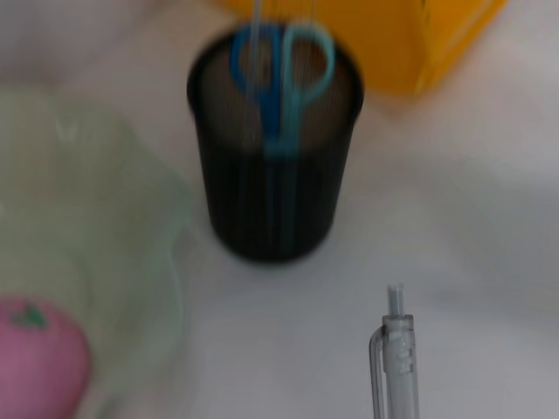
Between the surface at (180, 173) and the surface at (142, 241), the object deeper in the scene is the surface at (180, 173).
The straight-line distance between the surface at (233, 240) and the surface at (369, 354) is 9.9 cm.
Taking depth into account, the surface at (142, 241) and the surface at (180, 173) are 7.6 cm apart.
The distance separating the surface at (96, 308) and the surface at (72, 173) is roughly 8.4 cm.
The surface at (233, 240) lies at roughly 31.0 cm from the camera.
